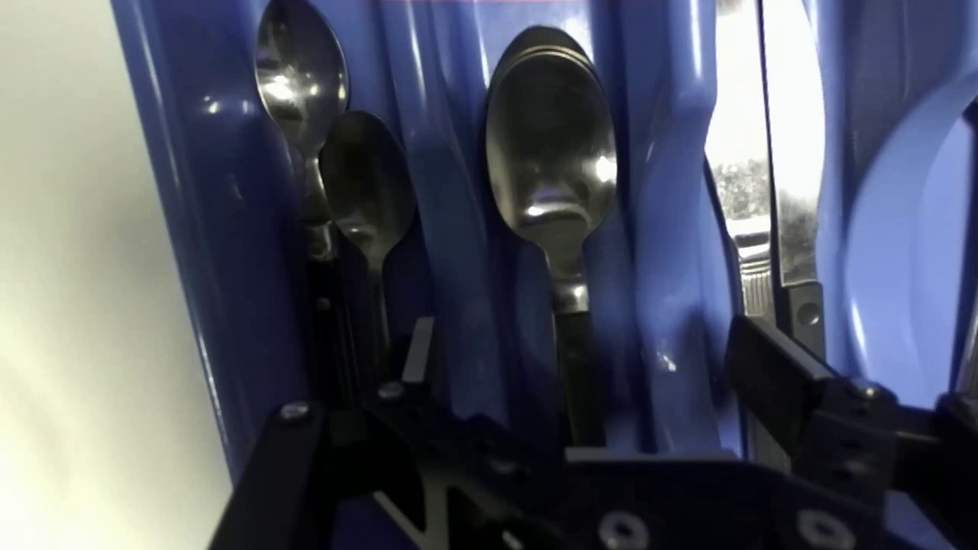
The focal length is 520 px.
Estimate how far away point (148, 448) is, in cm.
20.2
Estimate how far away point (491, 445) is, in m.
0.093
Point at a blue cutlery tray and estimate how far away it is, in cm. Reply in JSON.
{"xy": [898, 44], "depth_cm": 14.1}
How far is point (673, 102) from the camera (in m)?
0.131
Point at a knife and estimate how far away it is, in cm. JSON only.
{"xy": [792, 73], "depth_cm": 16.1}
